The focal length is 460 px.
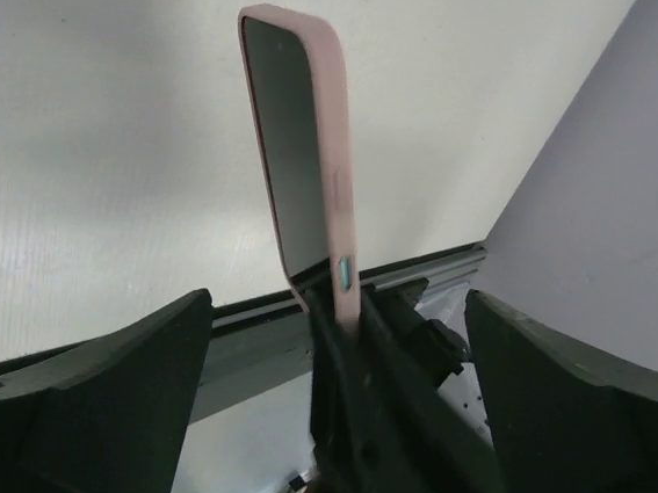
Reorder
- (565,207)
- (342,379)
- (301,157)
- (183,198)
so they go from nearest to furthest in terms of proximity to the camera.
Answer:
(301,157) < (342,379) < (183,198) < (565,207)

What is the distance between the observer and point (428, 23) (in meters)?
0.355

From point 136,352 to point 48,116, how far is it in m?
0.176

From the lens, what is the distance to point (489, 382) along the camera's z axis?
0.411ft

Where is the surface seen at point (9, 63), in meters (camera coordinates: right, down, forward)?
(-0.137, -0.079, 0.197)

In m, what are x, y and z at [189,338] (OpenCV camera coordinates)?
(-0.039, 0.026, 0.130)

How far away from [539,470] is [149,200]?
260 mm

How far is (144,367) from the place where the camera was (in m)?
0.101

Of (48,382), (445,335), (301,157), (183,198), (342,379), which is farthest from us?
(445,335)

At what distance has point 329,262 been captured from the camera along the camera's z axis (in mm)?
182

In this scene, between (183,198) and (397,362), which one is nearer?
(397,362)

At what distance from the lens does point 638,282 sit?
0.681 metres

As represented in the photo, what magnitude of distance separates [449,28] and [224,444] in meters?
0.534

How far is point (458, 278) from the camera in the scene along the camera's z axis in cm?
82.4

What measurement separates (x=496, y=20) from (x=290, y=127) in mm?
342

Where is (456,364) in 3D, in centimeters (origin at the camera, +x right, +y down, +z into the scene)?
(15.4, 14.2, 54.2)

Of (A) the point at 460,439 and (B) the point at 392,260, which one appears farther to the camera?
(B) the point at 392,260

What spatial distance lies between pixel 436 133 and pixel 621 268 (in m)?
0.442

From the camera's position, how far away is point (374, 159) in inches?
16.57

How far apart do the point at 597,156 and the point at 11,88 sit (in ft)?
2.453

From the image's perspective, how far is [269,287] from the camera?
439mm

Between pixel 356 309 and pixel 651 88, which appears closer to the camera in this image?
pixel 356 309

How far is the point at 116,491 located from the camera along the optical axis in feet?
0.293
